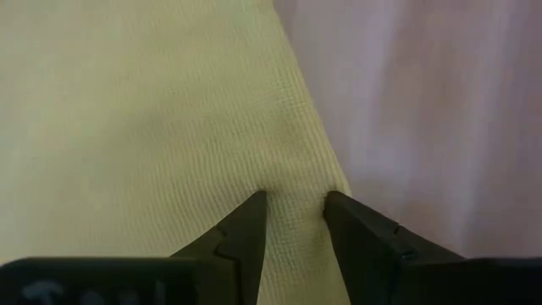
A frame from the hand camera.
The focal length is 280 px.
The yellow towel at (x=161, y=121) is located 6.4 cm from the end effector's fingertips.
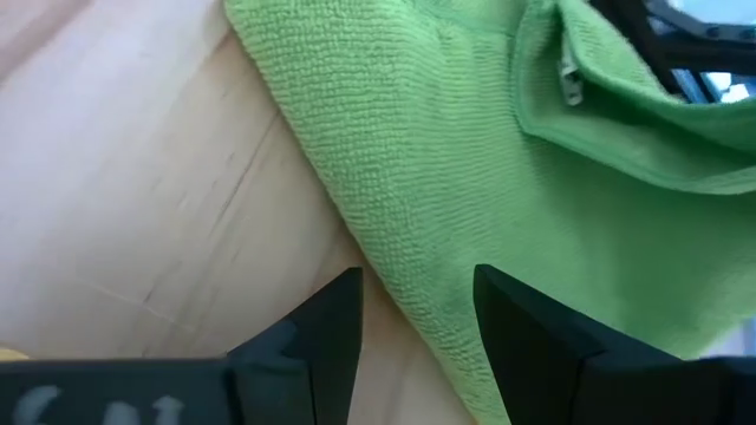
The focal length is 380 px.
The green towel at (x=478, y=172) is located 5.1 cm from the end effector's fingertips.
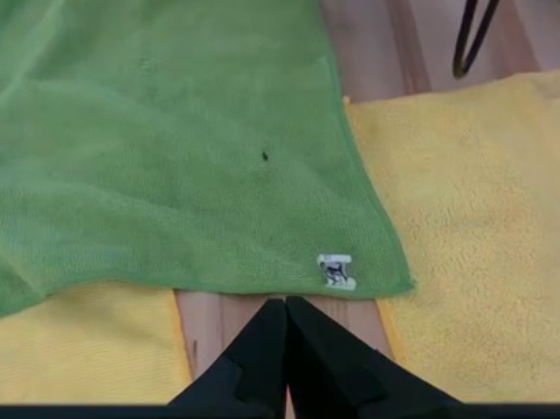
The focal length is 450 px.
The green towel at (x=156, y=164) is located 21.9 cm from the end effector's fingertips.
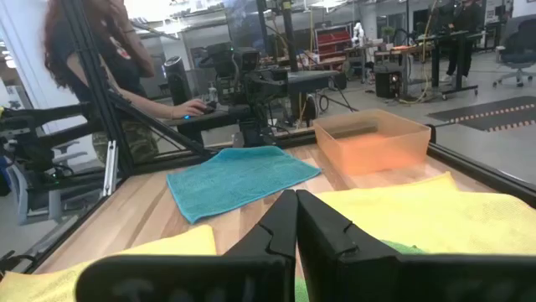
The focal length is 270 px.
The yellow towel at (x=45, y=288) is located 44.2 cm from the end effector's fingertips.
